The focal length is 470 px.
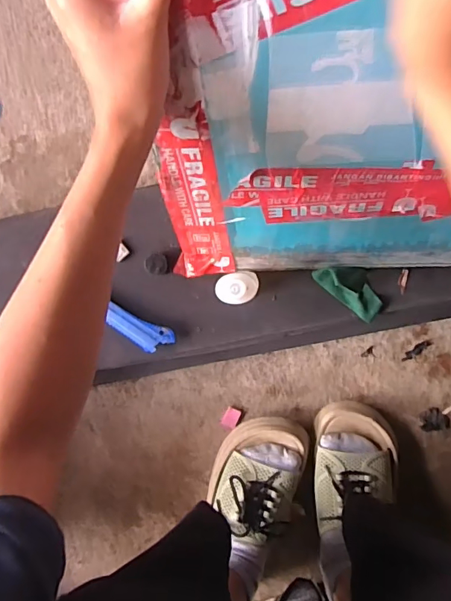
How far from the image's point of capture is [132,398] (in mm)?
609

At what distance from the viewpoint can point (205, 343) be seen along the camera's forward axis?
53.3 centimetres

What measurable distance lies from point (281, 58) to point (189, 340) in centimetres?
32.7

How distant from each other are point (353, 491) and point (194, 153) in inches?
15.91

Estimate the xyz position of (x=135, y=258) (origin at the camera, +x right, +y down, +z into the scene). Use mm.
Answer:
(-99, -47, 528)

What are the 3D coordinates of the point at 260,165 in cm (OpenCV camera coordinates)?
(2.7, -10.4, 35.7)

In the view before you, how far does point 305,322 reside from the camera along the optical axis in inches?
20.82

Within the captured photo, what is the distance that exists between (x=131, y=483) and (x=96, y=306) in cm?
39.4

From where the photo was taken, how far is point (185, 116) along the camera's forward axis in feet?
1.04

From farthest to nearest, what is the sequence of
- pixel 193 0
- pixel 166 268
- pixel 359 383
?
1. pixel 359 383
2. pixel 166 268
3. pixel 193 0

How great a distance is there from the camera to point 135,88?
0.26m

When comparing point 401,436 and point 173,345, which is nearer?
point 173,345

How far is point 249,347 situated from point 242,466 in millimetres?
145

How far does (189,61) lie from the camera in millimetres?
280

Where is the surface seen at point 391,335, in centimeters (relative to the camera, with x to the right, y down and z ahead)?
(20.6, 4.3, 57.2)

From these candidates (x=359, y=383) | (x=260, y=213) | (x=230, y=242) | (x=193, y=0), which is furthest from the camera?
(x=359, y=383)

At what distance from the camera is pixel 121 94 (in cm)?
25.9

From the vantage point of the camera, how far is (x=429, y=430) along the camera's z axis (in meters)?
0.58

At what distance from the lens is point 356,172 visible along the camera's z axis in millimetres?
366

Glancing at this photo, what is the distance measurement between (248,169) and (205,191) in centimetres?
4.6

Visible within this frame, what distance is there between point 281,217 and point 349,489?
0.32 metres

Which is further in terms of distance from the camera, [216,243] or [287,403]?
[287,403]

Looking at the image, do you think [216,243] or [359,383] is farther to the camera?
[359,383]
